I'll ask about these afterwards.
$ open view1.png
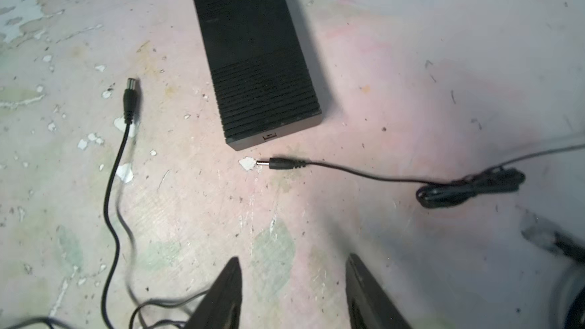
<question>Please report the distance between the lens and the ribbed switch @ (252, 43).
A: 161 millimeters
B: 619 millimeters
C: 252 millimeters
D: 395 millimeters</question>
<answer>A: 161 millimeters</answer>
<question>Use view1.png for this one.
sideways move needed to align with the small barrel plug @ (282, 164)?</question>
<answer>Left: 4 millimeters</answer>
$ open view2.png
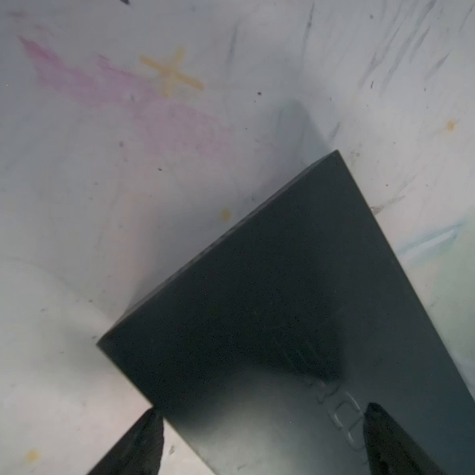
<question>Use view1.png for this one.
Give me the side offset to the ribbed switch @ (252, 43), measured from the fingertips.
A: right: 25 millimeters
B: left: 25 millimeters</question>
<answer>B: left: 25 millimeters</answer>
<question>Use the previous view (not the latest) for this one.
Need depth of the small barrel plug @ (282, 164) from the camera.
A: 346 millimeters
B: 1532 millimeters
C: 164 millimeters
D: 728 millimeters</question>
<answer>C: 164 millimeters</answer>
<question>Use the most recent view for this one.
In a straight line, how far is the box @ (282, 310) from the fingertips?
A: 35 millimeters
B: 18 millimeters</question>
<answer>A: 35 millimeters</answer>
